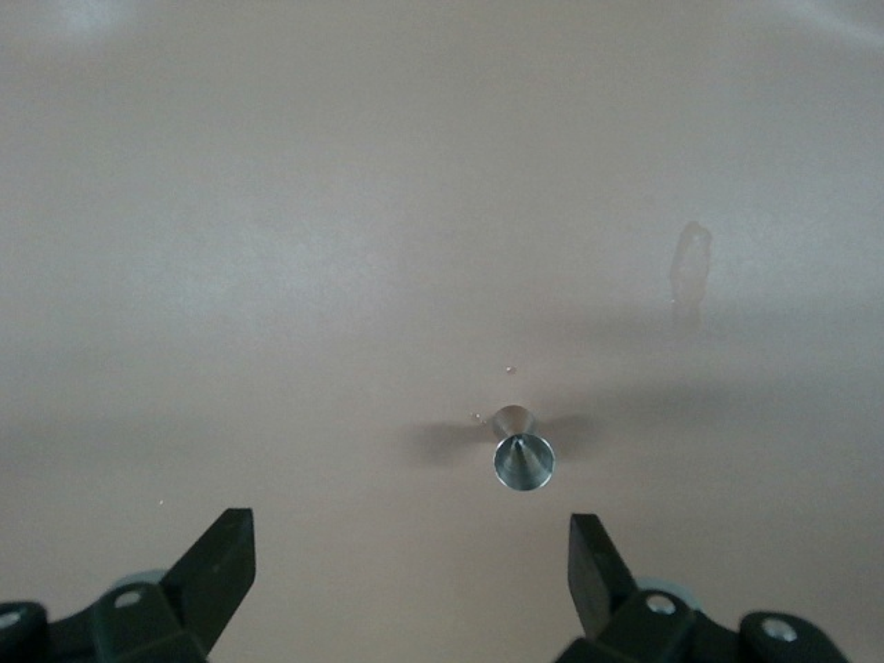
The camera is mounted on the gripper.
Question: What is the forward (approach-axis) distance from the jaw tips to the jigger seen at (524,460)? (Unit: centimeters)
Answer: approximately 26.2 centimeters

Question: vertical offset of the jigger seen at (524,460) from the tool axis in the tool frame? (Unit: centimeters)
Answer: 6.0 centimeters down

